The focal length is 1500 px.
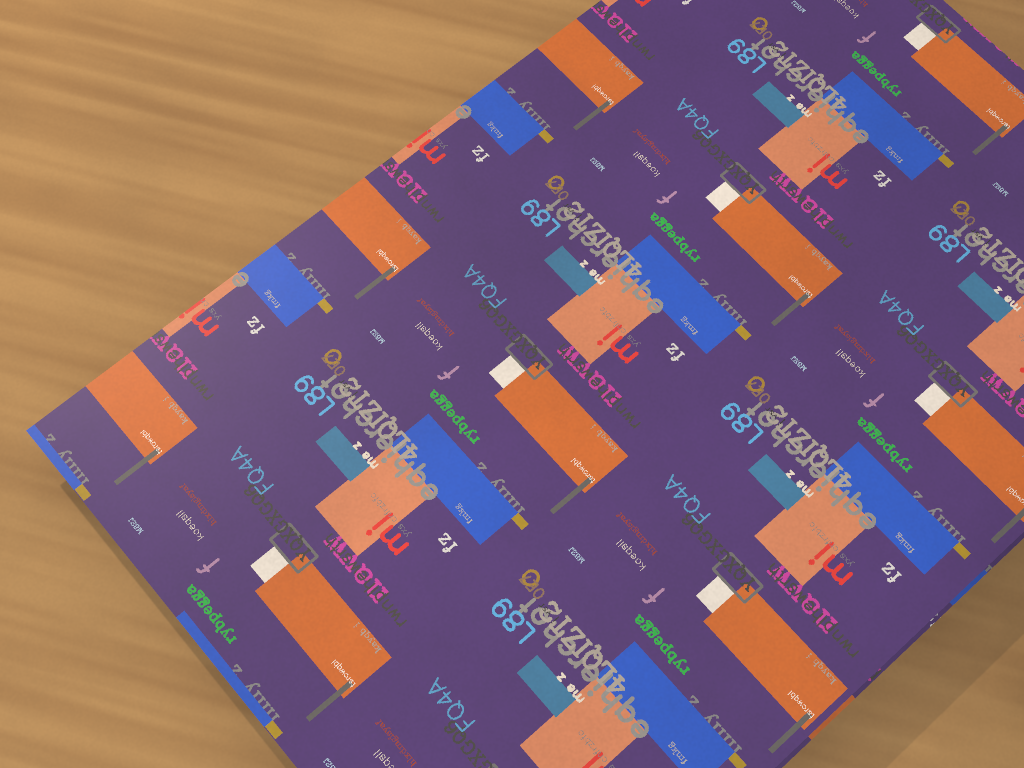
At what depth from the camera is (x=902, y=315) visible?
1.147ft

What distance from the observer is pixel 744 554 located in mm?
329

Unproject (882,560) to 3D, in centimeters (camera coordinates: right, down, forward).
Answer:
(8.1, 3.9, 32.9)

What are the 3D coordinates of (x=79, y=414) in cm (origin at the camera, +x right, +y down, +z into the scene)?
(-9.8, 0.7, 34.0)

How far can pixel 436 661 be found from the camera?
320 millimetres

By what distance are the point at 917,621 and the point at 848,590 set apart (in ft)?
0.052

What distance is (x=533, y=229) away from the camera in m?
0.357

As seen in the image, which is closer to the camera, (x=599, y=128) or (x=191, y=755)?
(x=191, y=755)

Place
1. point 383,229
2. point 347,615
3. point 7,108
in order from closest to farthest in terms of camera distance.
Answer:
point 347,615 → point 383,229 → point 7,108

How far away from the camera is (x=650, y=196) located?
1.182ft

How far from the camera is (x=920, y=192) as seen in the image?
0.361 m

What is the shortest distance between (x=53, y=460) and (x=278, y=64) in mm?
121

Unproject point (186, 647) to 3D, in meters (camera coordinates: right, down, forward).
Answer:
(-0.073, 0.059, 0.335)

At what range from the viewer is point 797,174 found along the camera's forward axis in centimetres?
36.3

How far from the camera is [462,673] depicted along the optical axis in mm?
319

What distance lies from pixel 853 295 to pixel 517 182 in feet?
0.276

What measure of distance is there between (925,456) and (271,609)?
0.149m

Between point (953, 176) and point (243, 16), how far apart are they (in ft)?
0.610

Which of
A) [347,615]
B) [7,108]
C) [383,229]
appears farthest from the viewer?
[7,108]

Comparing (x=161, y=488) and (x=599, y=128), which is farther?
(x=599, y=128)

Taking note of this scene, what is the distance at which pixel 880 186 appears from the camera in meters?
0.362

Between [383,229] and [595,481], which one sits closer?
[595,481]

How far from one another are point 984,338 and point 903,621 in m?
0.071
